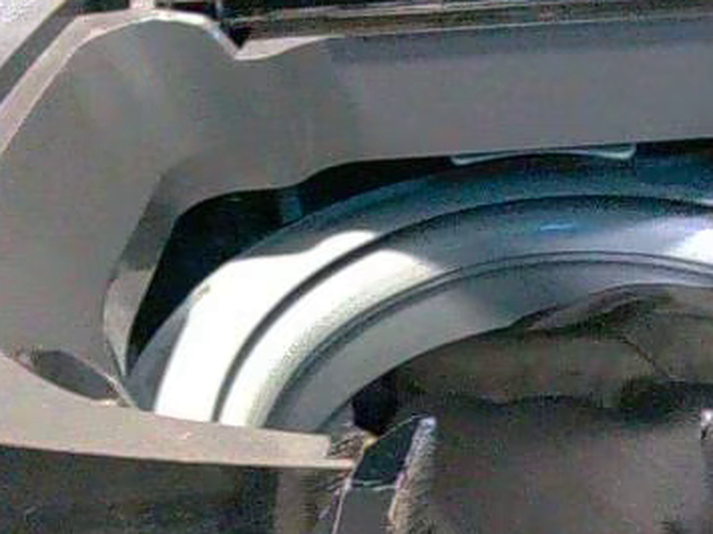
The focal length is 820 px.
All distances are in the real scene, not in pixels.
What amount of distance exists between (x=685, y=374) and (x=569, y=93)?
14.8 cm

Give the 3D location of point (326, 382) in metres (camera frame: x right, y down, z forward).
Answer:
(-0.018, 0.068, 0.477)

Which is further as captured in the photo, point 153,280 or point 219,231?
point 219,231

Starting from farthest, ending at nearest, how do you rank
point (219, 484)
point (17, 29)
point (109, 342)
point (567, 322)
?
point (567, 322) > point (17, 29) > point (109, 342) > point (219, 484)

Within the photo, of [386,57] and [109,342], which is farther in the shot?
[386,57]

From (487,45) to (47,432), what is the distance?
11.26 inches

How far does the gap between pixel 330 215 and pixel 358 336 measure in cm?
7.2

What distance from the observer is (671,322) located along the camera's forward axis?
15.31 inches

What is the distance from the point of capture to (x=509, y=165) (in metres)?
0.467

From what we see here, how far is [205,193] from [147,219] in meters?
0.048

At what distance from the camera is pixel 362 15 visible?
389 mm

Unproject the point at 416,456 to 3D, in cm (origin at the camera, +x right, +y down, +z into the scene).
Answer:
(0.7, 2.1, 9.0)

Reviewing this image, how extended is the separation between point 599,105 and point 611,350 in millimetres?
122

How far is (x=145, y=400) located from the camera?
0.360m

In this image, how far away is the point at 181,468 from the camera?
0.146 metres

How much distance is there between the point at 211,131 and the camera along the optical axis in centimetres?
38.9

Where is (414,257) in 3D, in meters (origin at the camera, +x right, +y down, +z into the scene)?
(0.034, -0.005, 0.483)

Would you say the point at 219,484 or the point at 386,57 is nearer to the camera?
the point at 219,484

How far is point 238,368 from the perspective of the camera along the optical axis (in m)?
0.400

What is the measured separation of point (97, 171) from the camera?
329 mm

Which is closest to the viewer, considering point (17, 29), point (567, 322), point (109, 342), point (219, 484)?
point (219, 484)

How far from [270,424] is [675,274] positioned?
0.255 m

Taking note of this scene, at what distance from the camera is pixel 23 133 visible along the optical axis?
11.38 inches
